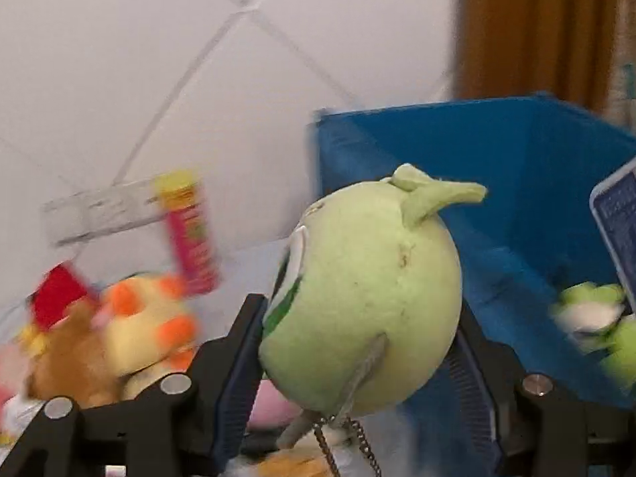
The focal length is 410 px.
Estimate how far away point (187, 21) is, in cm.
58.0
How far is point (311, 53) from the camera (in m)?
0.706
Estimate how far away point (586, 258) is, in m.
0.578
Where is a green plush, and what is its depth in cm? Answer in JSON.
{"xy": [360, 297], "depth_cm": 8.5}
